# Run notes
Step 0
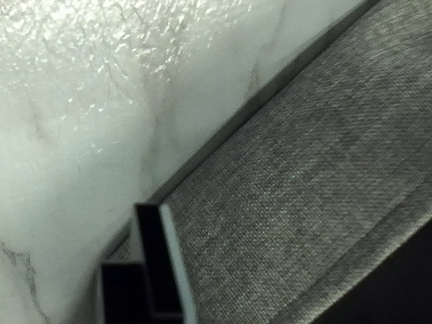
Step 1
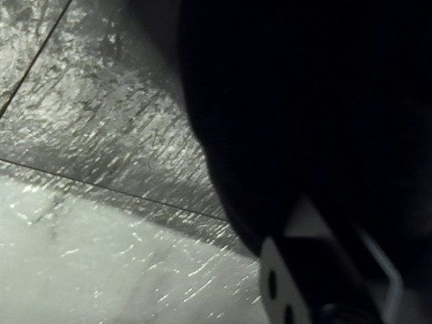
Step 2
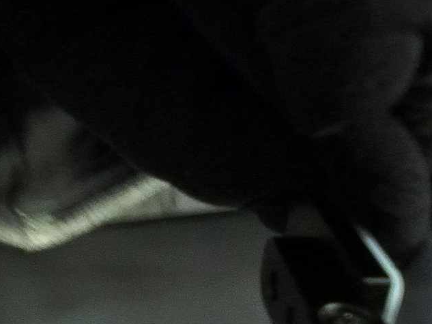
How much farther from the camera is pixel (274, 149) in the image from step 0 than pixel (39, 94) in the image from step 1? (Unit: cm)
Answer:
16.2 centimeters
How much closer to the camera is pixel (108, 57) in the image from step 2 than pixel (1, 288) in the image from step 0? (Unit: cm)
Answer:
21.5 centimeters
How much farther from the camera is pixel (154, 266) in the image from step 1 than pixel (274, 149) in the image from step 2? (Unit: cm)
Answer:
16.0 centimeters
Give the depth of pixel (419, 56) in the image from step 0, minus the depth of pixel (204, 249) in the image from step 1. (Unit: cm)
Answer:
6.6 centimeters
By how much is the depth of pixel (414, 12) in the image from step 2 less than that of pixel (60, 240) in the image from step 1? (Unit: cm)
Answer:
14.9 centimeters
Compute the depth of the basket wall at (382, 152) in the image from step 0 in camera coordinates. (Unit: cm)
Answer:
about 37.5 centimeters
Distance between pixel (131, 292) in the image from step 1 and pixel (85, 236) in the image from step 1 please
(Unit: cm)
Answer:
about 5.2 centimeters
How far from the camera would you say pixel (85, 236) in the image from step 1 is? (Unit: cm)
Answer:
about 28.1 centimeters
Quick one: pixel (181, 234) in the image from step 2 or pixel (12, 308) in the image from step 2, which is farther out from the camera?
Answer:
pixel (181, 234) in the image from step 2
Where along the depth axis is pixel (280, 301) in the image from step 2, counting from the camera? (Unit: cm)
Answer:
about 14.6 centimeters
